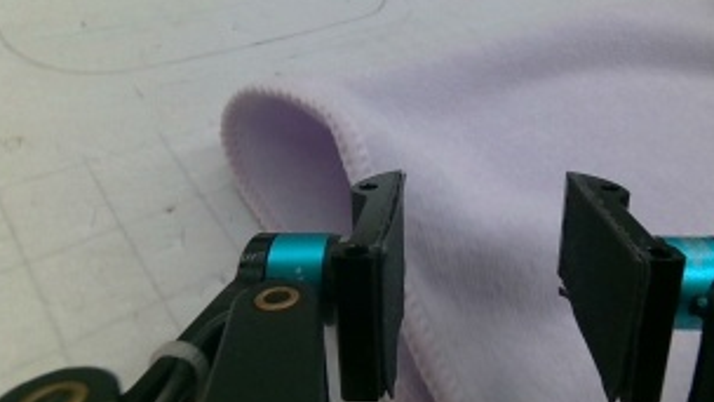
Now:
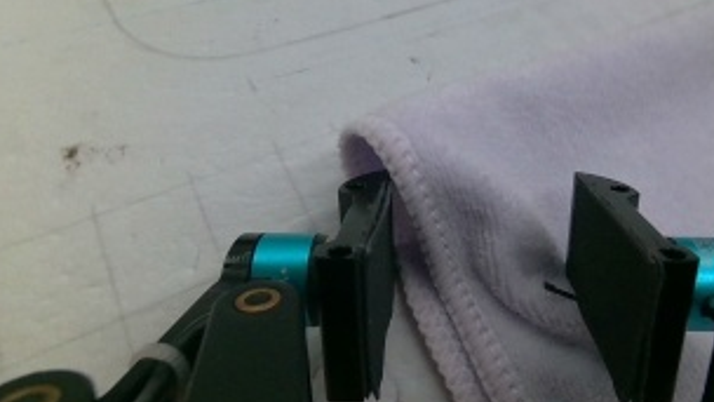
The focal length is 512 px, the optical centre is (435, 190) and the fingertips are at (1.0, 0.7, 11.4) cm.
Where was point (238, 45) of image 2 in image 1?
[125, 63]
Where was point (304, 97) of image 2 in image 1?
[186, 101]
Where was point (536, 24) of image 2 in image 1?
[378, 50]
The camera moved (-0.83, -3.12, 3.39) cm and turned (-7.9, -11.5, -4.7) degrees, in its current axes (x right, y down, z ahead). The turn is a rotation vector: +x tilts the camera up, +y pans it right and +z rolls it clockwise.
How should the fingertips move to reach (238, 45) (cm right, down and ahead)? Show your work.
Match in image 1: (125, 63)
Lens distortion: small
With the camera's turn undone = (125, 63) rotated by (7.9, 11.5, 4.7) degrees = (255, -20)
Parallax in y = -20 − 45 = -65 px
Pixels from centre = -20 − 190 = -210 px
Depth = (focal length × move down − pixels from centre × move ahead) / parallax = (512 × (-3.12) − (-210) × 3.39) / (-65) = (-1597.44 − (-711.9)) / (-65) = -885.54 / (-65) = 13.6 cm
Right of the camera = (x − centre x) × depth / focal length = (238 − 435) × 13.6 / 512 = -5.2 cm
Down from the camera = (y − centre y) × depth / focal length = (45 − 190) × 13.6 / 512 = -3.9 cm
From the fingertips = (right, down, depth) − fingertips = (-5.2, -3.9, 13.6) − (1.0, 0.7, 11.4) = (-6.2, -4.6, 2.2) cm
Between the fingers? no
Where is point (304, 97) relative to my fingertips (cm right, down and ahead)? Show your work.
Match in image 1: (186, 101)
Lens distortion: small
With the camera's turn undone = (186, 101) rotated by (7.9, 11.5, 4.7) degrees = (307, 20)
Parallax in y = 20 − 97 = -77 px
Pixels from centre = 20 − 190 = -170 px
Depth = (focal length × move down − pixels from centre × move ahead) / parallax = (512 × (-3.12) − (-170) × 3.39) / (-77) = (-1597.44 − (-576.3)) / (-77) = -1021.14 / (-77) = 13.3 cm
Right of the camera = (x − centre x) × depth / focal length = (304 − 435) × 13.3 / 512 = -3.4 cm
Down from the camera = (y − centre y) × depth / focal length = (97 − 190) × 13.3 / 512 = -2.4 cm
From the fingertips = (right, down, depth) − fingertips = (-3.4, -2.4, 13.3) − (1.0, 0.7, 11.4) = (-4.4, -3.1, 1.9) cm
Between the fingers? no
